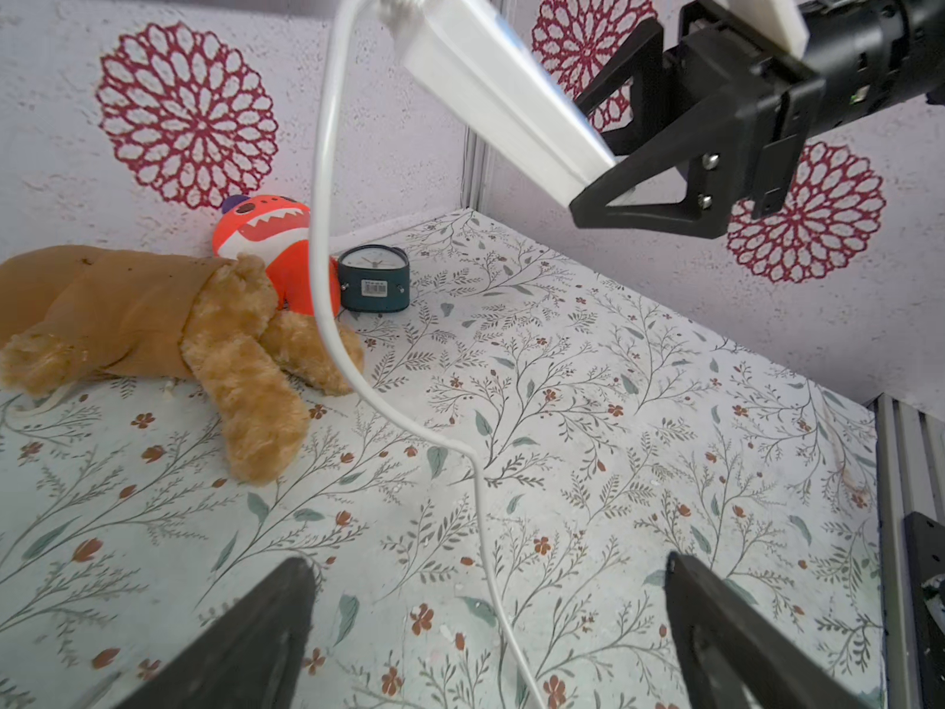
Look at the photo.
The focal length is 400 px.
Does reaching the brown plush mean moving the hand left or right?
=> left
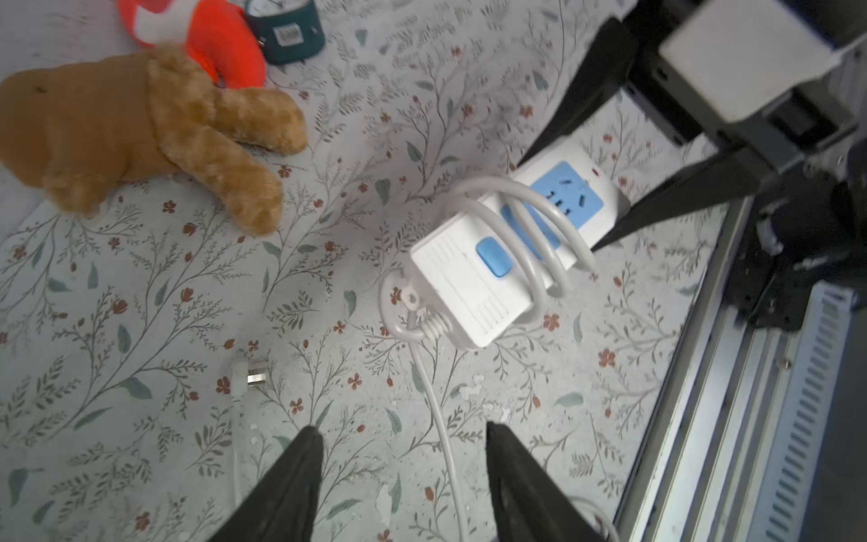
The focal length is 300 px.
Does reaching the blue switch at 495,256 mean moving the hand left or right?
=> right
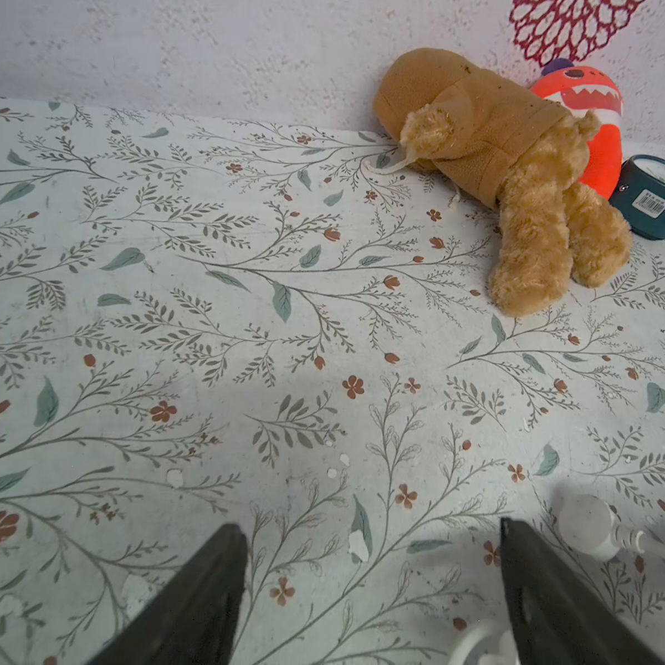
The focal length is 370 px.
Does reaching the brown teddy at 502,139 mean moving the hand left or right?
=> right
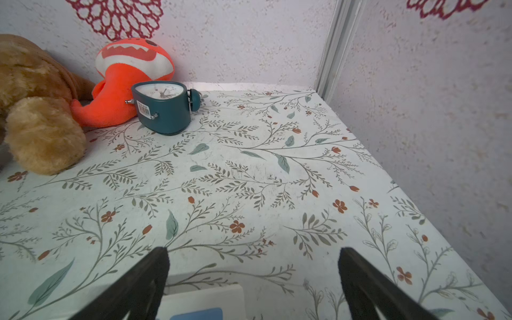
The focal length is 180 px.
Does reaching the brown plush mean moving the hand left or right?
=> left
